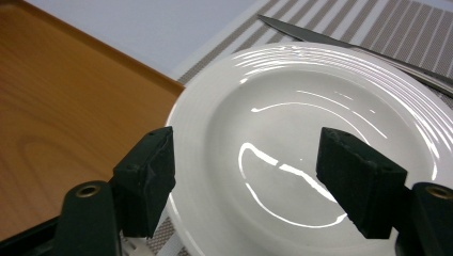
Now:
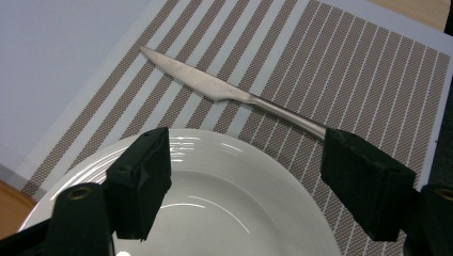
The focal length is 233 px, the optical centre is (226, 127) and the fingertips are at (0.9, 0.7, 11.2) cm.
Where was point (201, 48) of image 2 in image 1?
[305, 19]
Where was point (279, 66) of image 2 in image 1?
[371, 33]
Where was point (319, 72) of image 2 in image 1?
[407, 38]
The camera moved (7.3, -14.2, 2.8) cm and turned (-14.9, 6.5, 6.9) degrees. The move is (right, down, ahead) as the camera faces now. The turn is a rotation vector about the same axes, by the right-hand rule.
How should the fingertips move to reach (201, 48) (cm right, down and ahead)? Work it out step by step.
In image 1: (305, 19)
Lens distortion: small
Without the rotation = (305, 19) rotated by (14.9, -6.5, -6.9) degrees = (269, -71)
Disparity in y = -71 - 48 = -119 px
Pixels from centre = -71 - 127 = -198 px
Depth = (focal length * move down - pixels from centre * move ahead) / disparity = (233 * (-14.2) - (-198) * 2.8) / (-119) = (-3308.6 - (-554.4)) / (-119) = -2754.2 / (-119) = 23.1 cm
Right of the camera = (x - centre x) * depth / focal length = (201 - 226) * 23.1 / 233 = -2.5 cm
Down from the camera = (y - centre y) * depth / focal length = (48 - 127) * 23.1 / 233 = -7.8 cm
Offset = (right, down, depth) - fingertips = (-2.5, -7.8, 23.1) - (0.9, 0.7, 11.2) = (-3.4, -8.5, 11.9) cm
Between the fingers? no
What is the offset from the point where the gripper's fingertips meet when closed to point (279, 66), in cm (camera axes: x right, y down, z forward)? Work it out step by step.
In image 1: (371, 33)
Lens distortion: small
Without the rotation = (371, 33) rotated by (14.9, -6.5, -6.9) degrees = (339, -56)
Disparity in y = -56 - 66 = -122 px
Pixels from centre = -56 - 127 = -183 px
Depth = (focal length * move down - pixels from centre * move ahead) / disparity = (233 * (-14.2) - (-183) * 2.8) / (-122) = (-3308.6 - (-512.4)) / (-122) = -2796.2 / (-122) = 22.9 cm
Right of the camera = (x - centre x) * depth / focal length = (279 - 226) * 22.9 / 233 = 5.2 cm
Down from the camera = (y - centre y) * depth / focal length = (66 - 127) * 22.9 / 233 = -6.0 cm
Offset = (right, down, depth) - fingertips = (5.2, -6.0, 22.9) - (0.9, 0.7, 11.2) = (4.3, -6.7, 11.7) cm
Between the fingers? no
